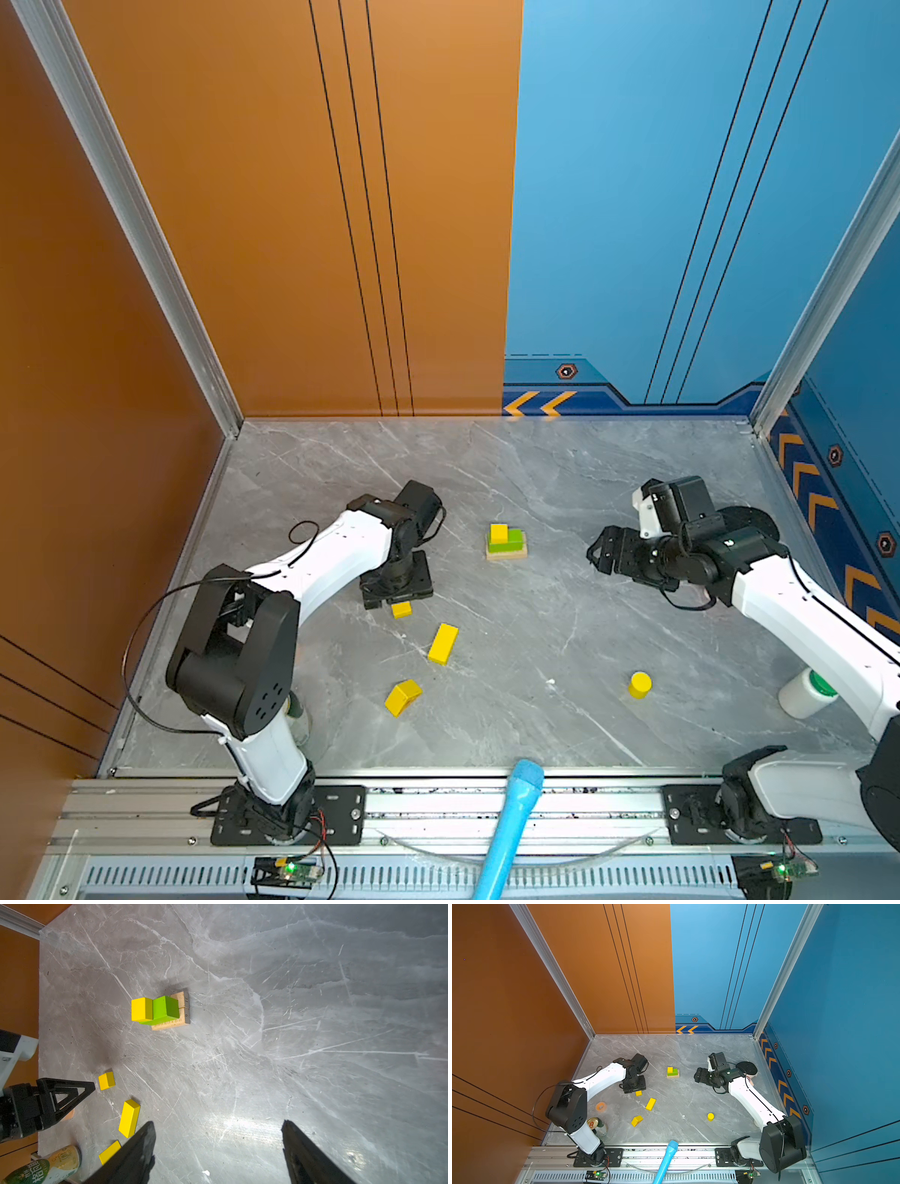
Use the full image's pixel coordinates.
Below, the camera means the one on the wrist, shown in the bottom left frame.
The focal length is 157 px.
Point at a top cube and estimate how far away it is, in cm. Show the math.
Location: (142, 1009)
Endpoints: (131, 1010), (152, 1010)
Size in the image = 152 - 131 = 21 px
Real size: about 3.3 cm
Depth = focal length * real size / size in the image = 157 * 3.3 / 21 = 24.7 cm
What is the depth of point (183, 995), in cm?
25.6
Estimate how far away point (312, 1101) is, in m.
0.189
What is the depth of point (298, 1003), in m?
0.198
